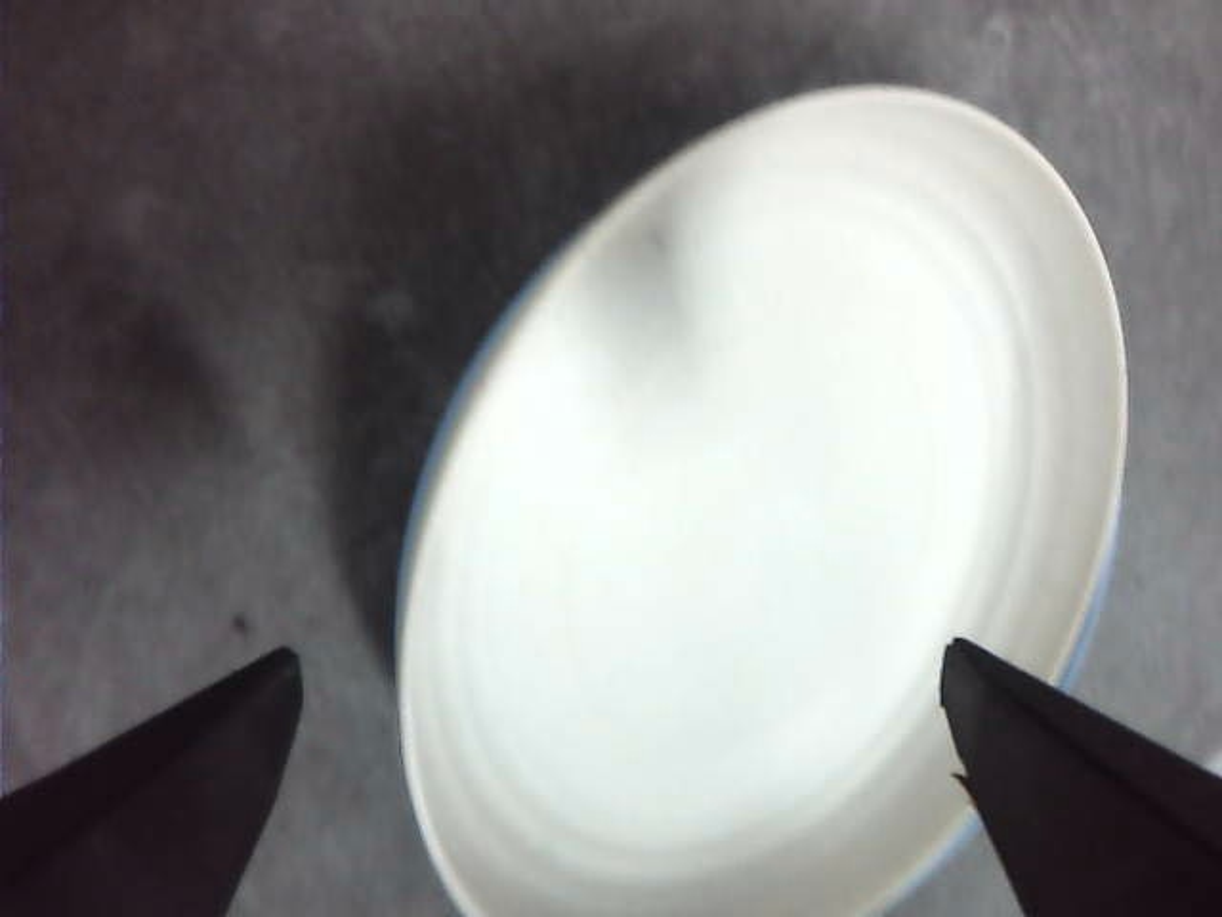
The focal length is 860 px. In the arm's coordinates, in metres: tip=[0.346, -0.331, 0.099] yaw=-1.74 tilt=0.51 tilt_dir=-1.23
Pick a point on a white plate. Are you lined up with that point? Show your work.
White plate: pixel (766, 518)
Spot straight below the gripper: (503, 575)
Offset right in the image ≈ 0.068 m
Offset up in the image ≈ 0.006 m
Image right, in the arm's axes = (cos(yaw), sin(yaw)) = (cos(-1.74), sin(-1.74)) = (-0.168, -0.986)
Image up, in the arm's axes = (-sin(yaw), cos(yaw)) = (0.986, -0.168)
Move = offset right × image right + offset up × image up = 0.068 × (-0.168, -0.986) + 0.006 × (0.986, -0.168) = (-0.006, -0.068) m
New position = tip + move = (0.346, -0.331) + (-0.006, -0.068) = (0.340, -0.399) m
Length of the move = √((-0.006)² + (-0.068)²) = 0.068 m
Lined up (within 0.02 m)? 0.068 ≥ 0.02, so no
